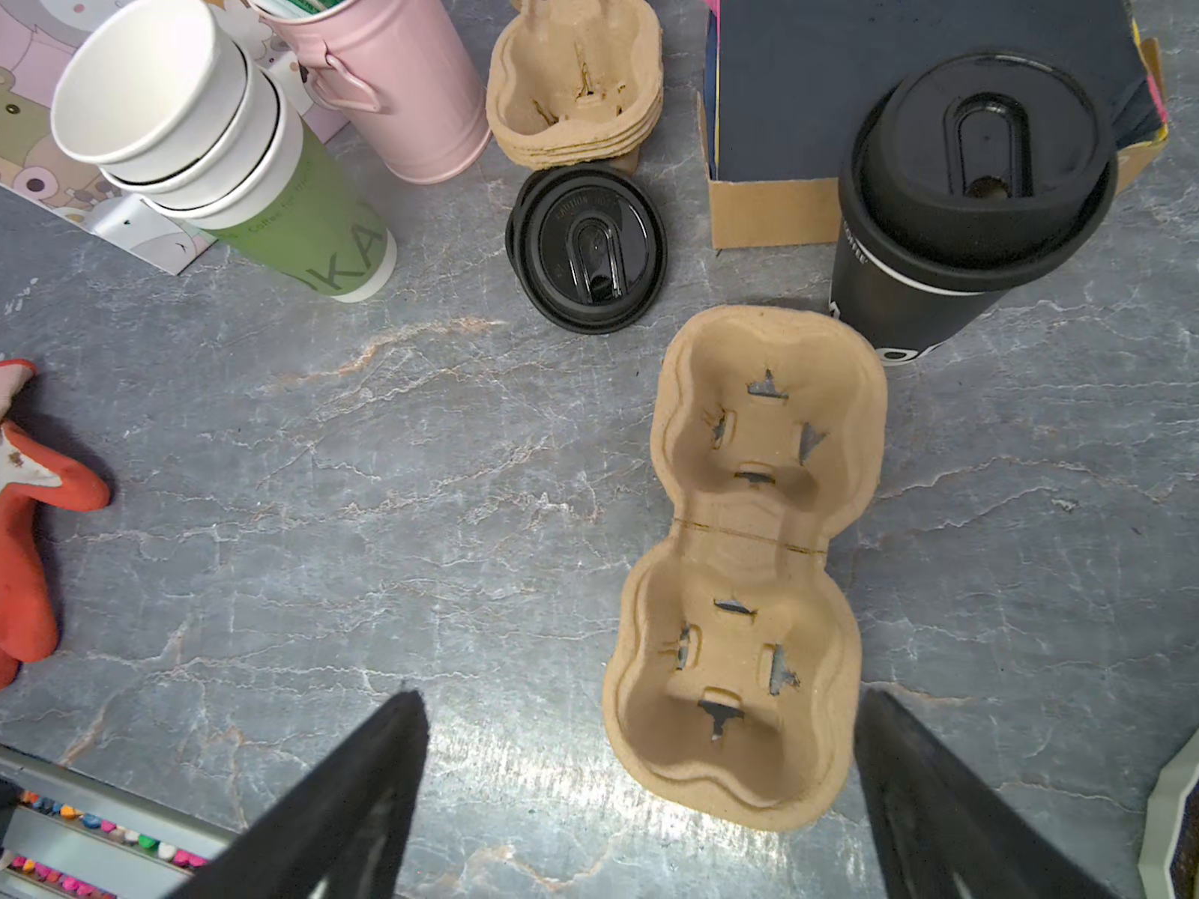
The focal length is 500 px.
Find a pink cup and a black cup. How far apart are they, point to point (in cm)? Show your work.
Pink cup: pixel (384, 58), depth ≈ 28.4 cm
Black cup: pixel (978, 173), depth ≈ 17.2 cm
Gap across the image ≈ 28.4 cm
Depth gap = 28.4 − 17.2 = 11.2 cm
Total distance = √(gap across the image² + depth gap²) = √(28.4² + 11.2²) = 30.5 cm
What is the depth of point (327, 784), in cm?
7.0
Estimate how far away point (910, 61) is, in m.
0.266
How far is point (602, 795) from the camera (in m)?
0.254
